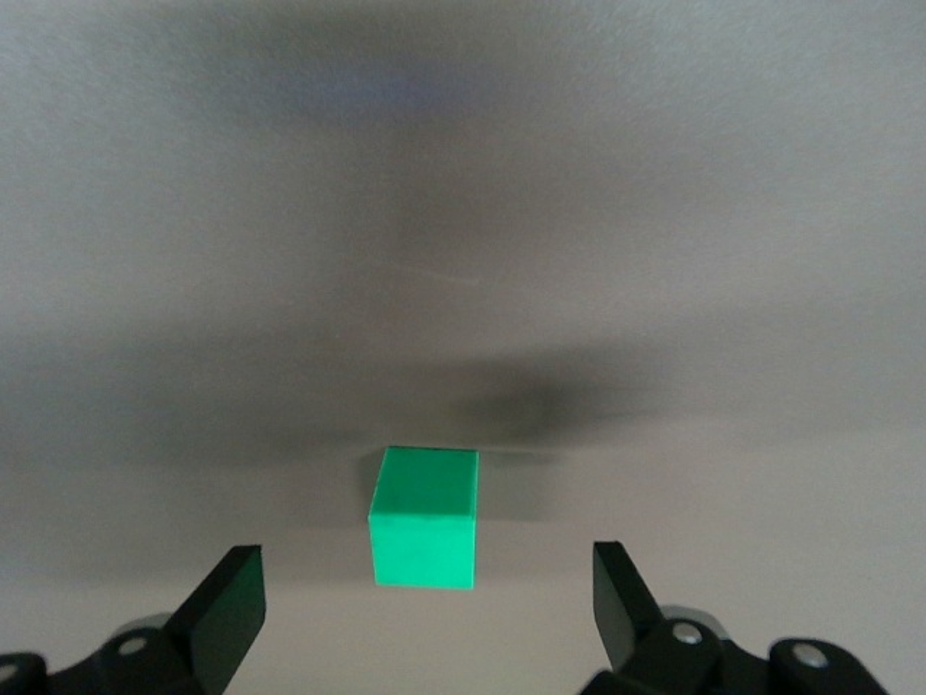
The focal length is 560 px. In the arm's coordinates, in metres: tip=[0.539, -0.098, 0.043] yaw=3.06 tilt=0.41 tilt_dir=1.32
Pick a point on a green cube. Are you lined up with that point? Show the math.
Green cube: at (423, 513)
Spot straight below the gripper: (446, 438)
Offset right in the image ≈ -0.005 m
Offset up in the image ≈ -0.007 m
Image right, in the arm's axes = (cos(yaw), sin(yaw)) = (cos(3.06), sin(3.06)) = (-0.997, 0.082)
Image up, in the arm's axes = (-sin(yaw), cos(yaw)) = (-0.082, -0.997)
Move = offset right × image right + offset up × image up = -0.005 × (-0.997, 0.082) + (-0.007) × (-0.082, -0.997) = (0.006, 0.007) m
Goal = tip + move = (0.539, -0.098) + (0.006, 0.007) = (0.545, -0.091) m
Distance to move = √(0.006² + 0.007²) = 0.009 m
Lined up (within 0.02 m)? 0.009 < 0.02, so yes
